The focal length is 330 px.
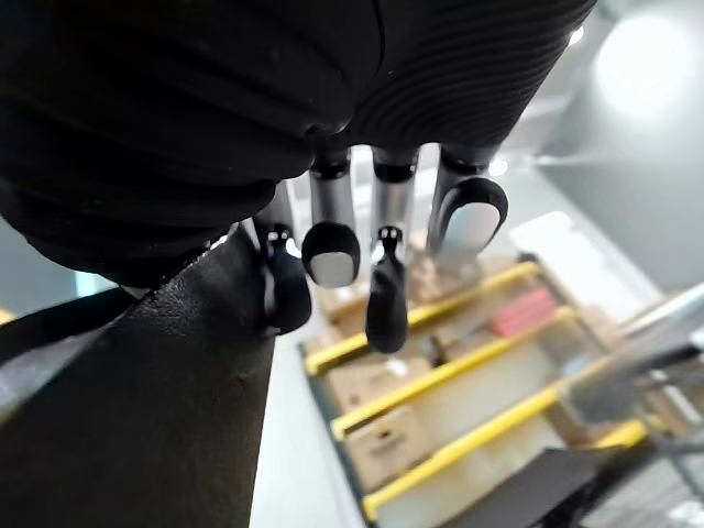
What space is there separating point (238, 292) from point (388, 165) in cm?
6.6

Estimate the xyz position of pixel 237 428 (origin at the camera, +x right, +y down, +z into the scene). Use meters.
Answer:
(-0.022, 0.030, 0.068)

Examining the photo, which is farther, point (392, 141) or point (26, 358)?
point (392, 141)

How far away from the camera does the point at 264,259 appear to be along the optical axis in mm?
115

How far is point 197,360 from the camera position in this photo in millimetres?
63

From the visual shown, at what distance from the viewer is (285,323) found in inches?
4.25

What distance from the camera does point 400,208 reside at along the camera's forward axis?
13.3 cm

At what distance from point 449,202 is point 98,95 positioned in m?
0.096

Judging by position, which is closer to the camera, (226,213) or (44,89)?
(44,89)

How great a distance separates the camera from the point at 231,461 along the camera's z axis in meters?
0.065

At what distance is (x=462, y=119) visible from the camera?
0.076 m

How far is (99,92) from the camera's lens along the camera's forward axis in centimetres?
4.0

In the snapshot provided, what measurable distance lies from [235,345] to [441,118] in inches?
2.74

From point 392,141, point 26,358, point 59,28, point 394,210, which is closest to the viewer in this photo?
point 59,28

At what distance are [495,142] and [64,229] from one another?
0.323ft

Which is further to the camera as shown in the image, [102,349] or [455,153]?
[455,153]

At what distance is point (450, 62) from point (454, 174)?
0.050 meters

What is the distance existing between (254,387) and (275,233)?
0.057m

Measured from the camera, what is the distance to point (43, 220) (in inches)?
2.15

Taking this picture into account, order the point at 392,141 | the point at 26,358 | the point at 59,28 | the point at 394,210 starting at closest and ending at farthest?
1. the point at 59,28
2. the point at 26,358
3. the point at 392,141
4. the point at 394,210

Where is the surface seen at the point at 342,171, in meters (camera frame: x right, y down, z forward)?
(-0.001, -0.037, 0.112)

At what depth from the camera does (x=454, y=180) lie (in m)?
0.108

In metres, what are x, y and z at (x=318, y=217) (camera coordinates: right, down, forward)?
(-0.010, -0.024, 0.122)
